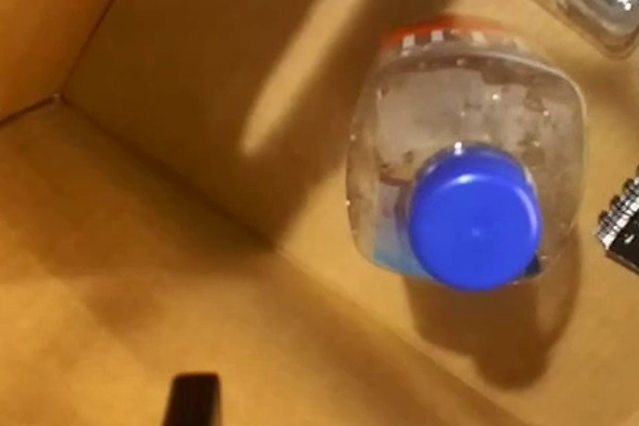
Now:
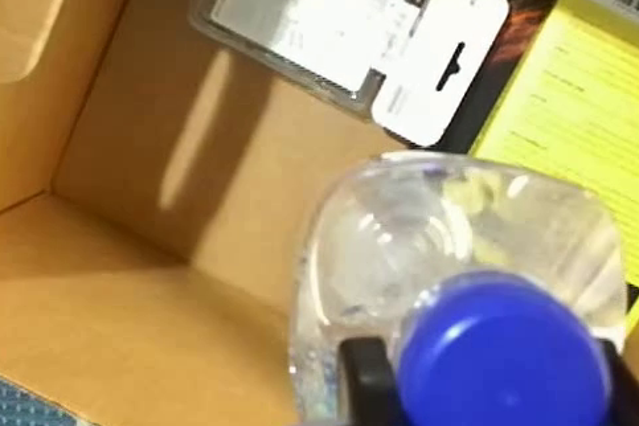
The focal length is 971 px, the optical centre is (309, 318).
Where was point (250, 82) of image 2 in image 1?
out of view
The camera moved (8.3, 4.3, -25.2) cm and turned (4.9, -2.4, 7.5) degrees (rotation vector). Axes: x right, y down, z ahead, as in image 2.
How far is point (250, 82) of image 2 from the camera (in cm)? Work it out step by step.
Match in image 1: out of view, so can't triangulate
Estimated depth ≈ 61.7 cm
